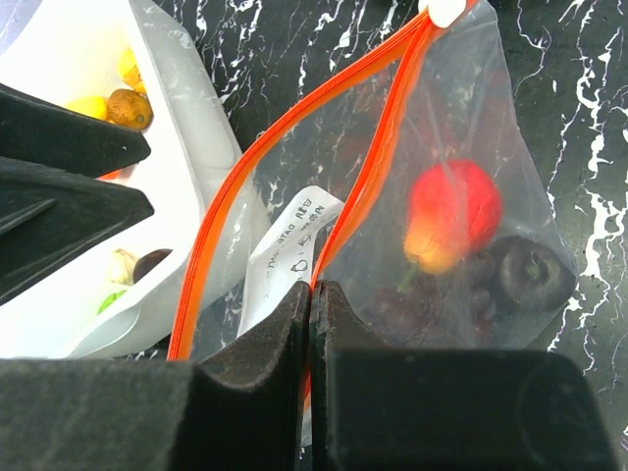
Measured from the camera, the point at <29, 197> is 6 inches away.
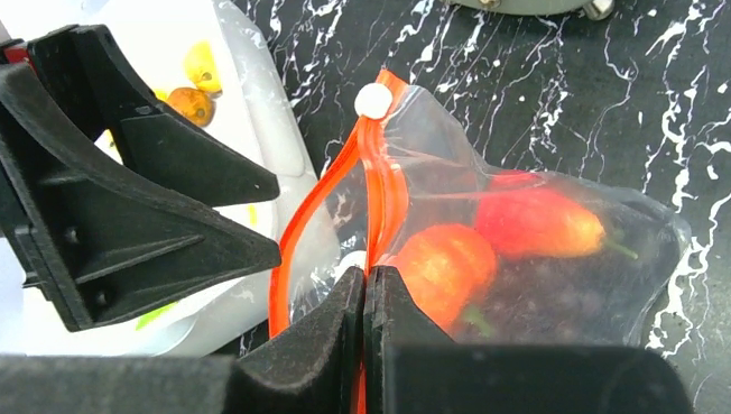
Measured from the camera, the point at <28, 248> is 7 inches away.
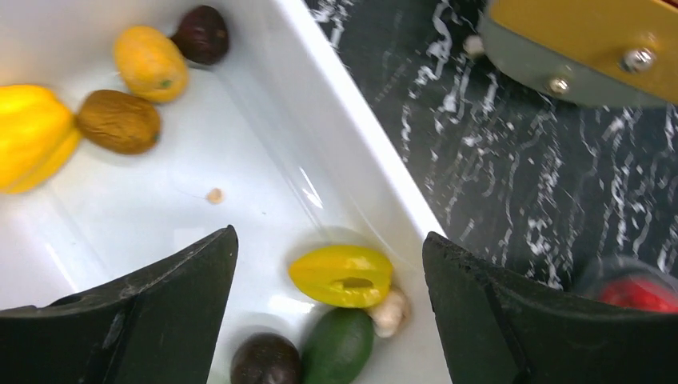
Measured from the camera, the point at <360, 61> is 15 inches away.
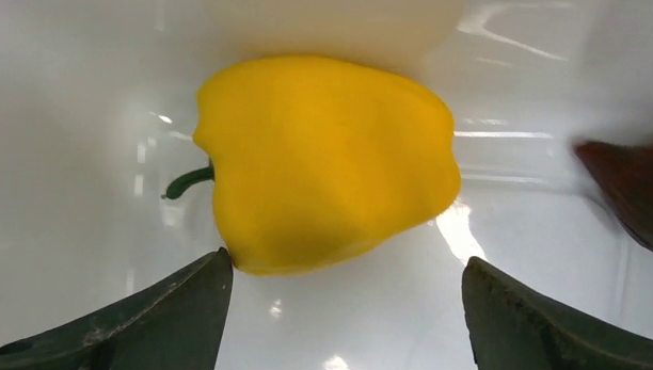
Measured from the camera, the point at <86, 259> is 8 inches away.
